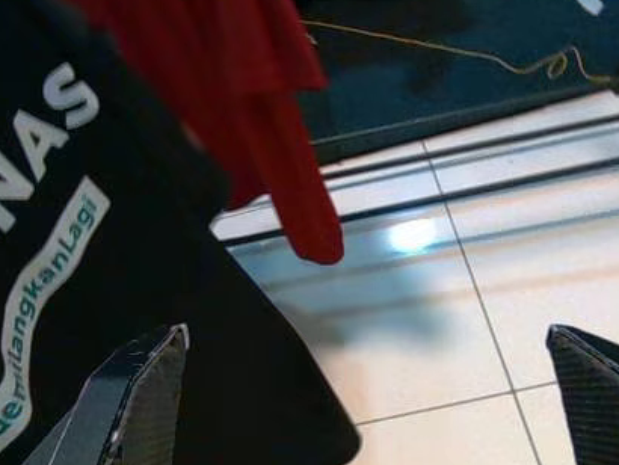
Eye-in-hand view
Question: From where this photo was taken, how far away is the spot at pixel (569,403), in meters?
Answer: It's 0.109 m away.

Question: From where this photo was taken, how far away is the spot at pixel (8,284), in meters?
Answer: It's 0.383 m away.

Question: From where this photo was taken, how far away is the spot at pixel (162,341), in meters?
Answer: It's 0.099 m away.

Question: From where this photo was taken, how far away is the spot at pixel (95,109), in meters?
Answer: It's 0.408 m away.

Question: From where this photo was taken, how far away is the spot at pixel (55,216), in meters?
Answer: It's 0.402 m away.

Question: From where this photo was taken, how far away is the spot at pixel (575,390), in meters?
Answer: It's 0.105 m away.

